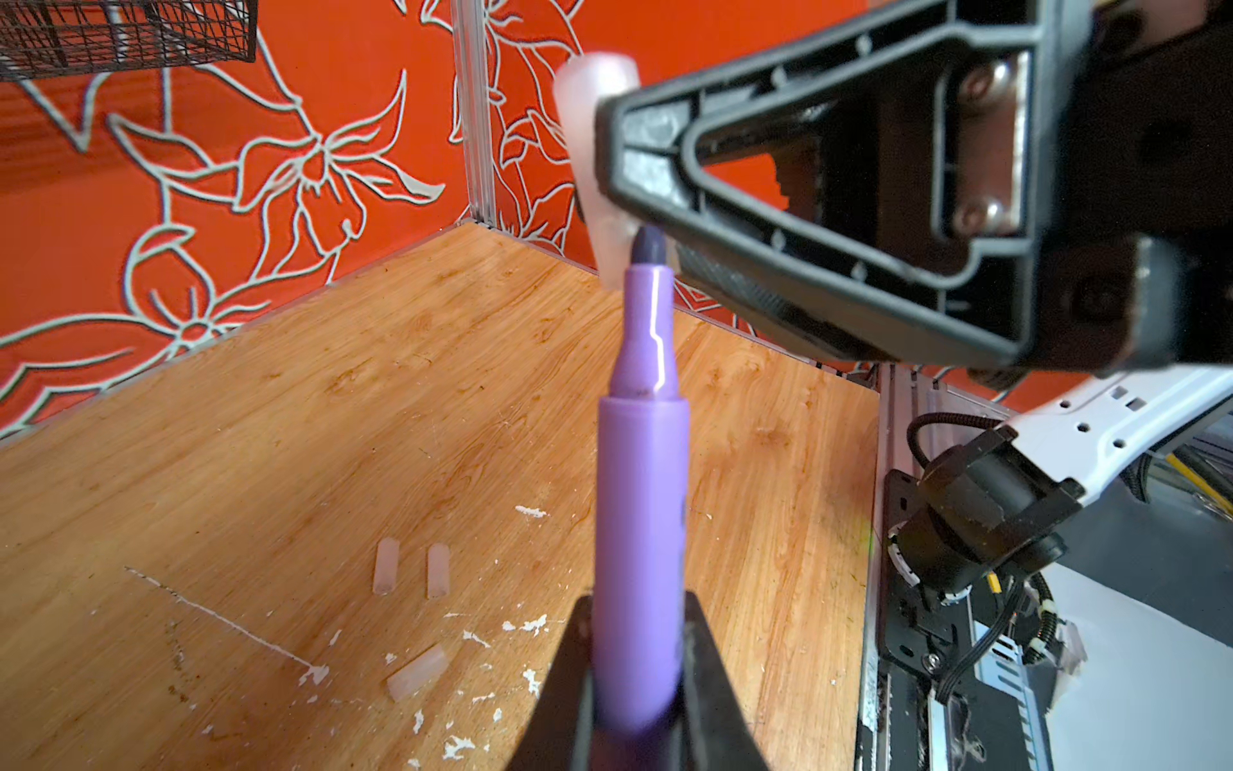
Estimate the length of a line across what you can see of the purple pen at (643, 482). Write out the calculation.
Actual span ~ 1.4 cm
Edge pixels: (596, 481), (687, 484)
Span in the image = sqrt((687 - 596)**2 + (484 - 481)**2) = 91 px
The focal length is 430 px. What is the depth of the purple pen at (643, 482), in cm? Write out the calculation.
Distance from the camera = focal length * actual span / span in the image = 430 * 1.4 / 91 = 6.6 cm
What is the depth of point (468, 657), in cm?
31.0
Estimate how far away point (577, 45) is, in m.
0.608
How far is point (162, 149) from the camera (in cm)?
42.0
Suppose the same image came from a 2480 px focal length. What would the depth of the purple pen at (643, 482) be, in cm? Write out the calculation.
Distance from the camera = focal length * actual span / span in the image = 2480 * 1.4 / 91 = 38.2 cm
